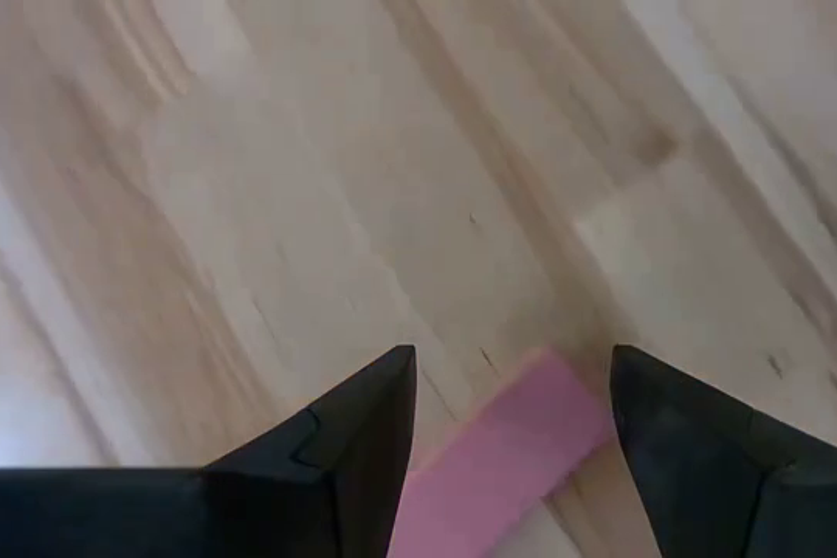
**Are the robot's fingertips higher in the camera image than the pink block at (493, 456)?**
yes

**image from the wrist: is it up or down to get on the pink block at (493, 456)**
down

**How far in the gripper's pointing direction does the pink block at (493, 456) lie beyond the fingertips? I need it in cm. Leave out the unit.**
0.6

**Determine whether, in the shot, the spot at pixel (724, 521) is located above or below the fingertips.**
below

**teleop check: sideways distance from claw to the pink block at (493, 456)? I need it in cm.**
left 0.5

